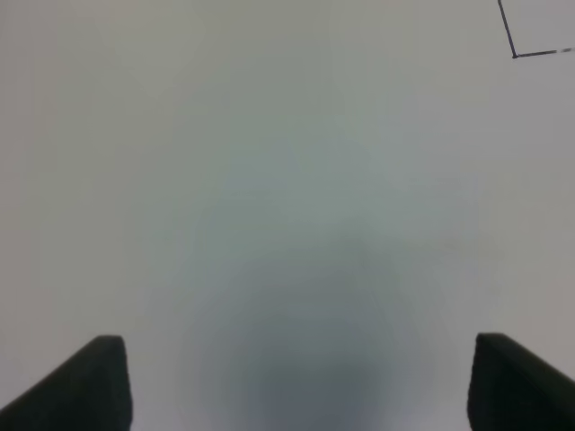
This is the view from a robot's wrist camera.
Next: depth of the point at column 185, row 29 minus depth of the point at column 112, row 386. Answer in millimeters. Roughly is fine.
Approximately 385 mm

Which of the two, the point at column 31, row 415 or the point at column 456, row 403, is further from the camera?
The point at column 456, row 403

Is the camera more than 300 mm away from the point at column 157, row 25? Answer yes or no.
Yes

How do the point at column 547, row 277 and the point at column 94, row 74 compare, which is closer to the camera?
The point at column 547, row 277

